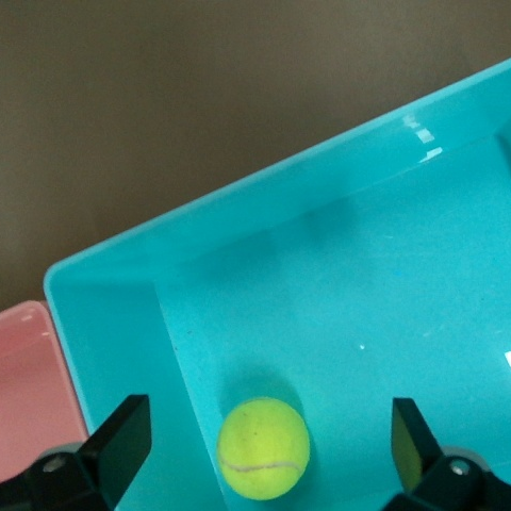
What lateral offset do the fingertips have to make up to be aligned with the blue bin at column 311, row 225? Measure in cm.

Right by 2.0 cm.

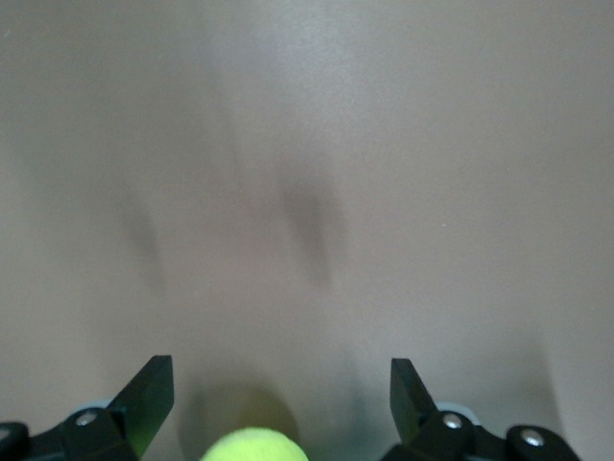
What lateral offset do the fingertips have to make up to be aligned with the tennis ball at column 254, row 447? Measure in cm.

Left by 1.9 cm.

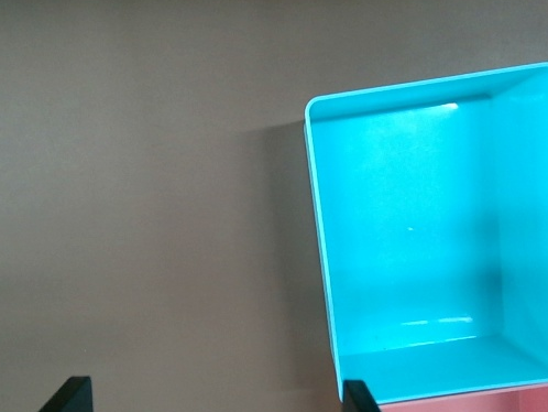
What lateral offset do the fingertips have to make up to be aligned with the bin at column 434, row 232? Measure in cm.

Right by 24.4 cm.

